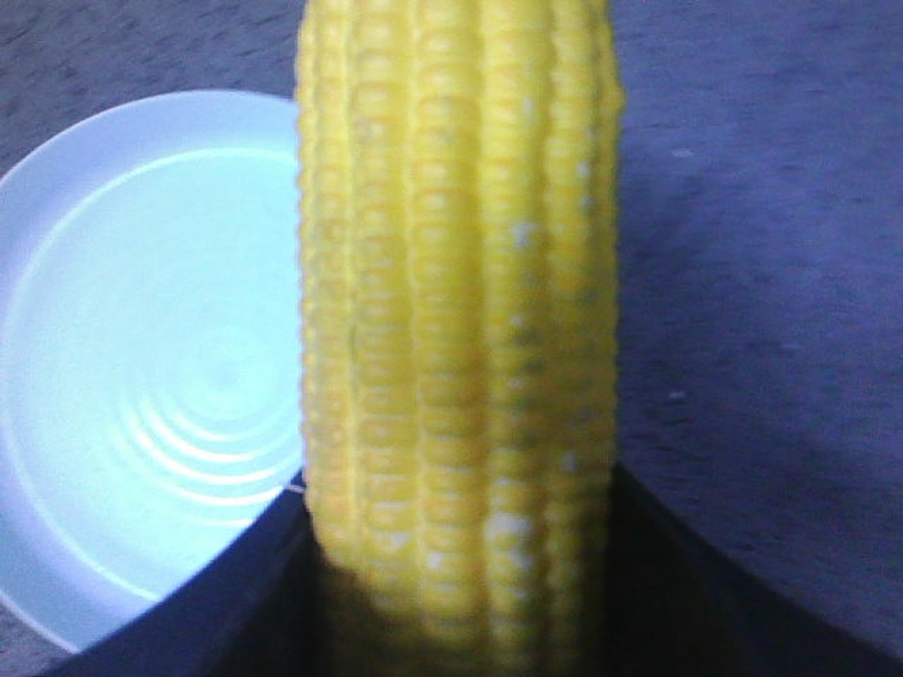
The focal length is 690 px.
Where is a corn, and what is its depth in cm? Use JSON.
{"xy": [459, 123], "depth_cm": 8.2}
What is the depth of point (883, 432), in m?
0.219
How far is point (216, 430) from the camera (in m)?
0.223
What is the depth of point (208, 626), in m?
0.068
